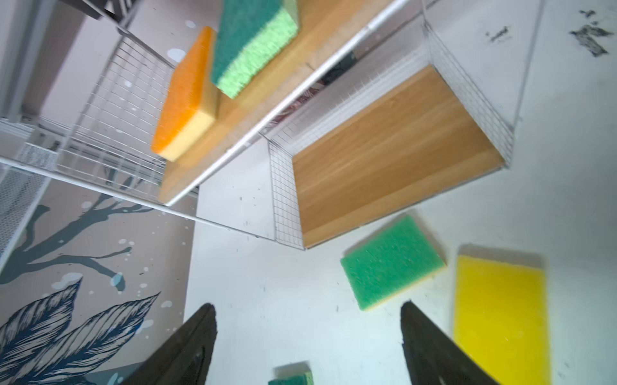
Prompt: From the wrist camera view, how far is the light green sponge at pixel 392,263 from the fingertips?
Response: Approximately 8.5 inches.

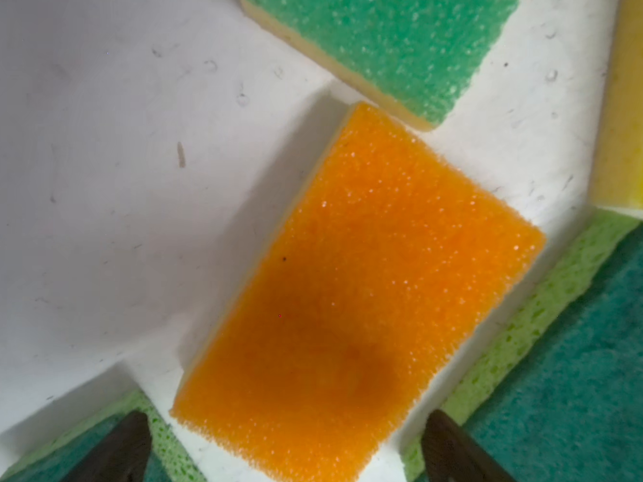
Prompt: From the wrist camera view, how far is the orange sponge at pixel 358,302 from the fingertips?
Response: Approximately 1.6 inches.

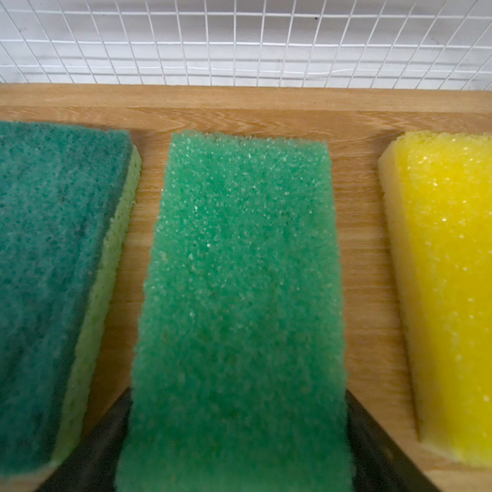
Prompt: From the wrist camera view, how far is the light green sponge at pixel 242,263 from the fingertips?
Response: Approximately 1.7 inches.

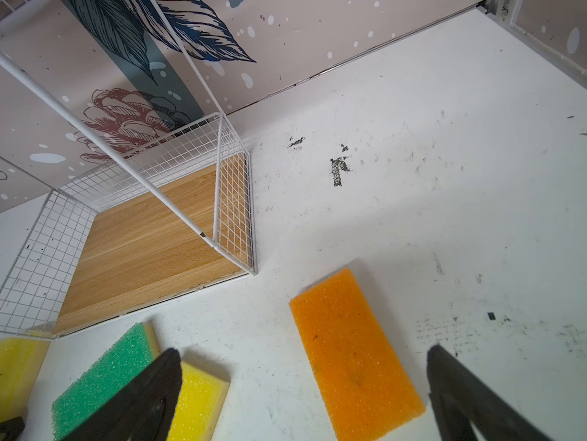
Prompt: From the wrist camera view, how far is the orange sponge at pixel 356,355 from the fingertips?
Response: Approximately 5.1 inches.

